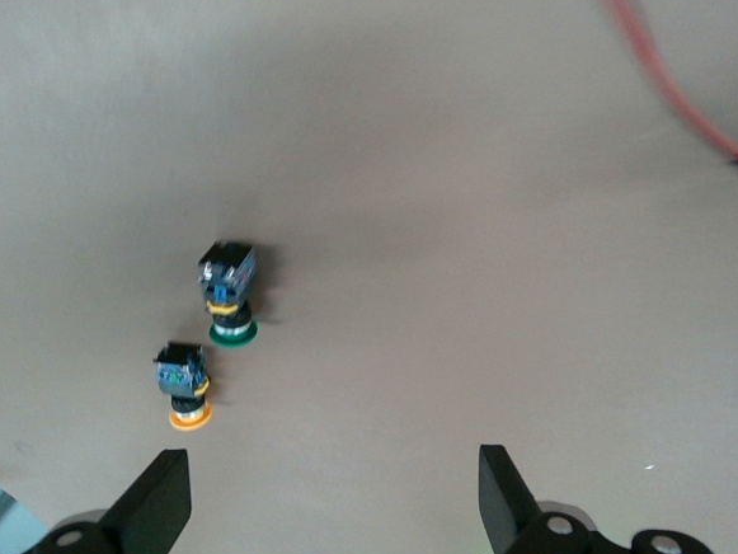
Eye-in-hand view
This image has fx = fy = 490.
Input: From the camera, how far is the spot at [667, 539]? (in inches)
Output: 3.8 in
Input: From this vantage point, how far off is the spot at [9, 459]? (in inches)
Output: 23.5 in
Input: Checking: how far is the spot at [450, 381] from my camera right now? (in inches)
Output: 16.4 in
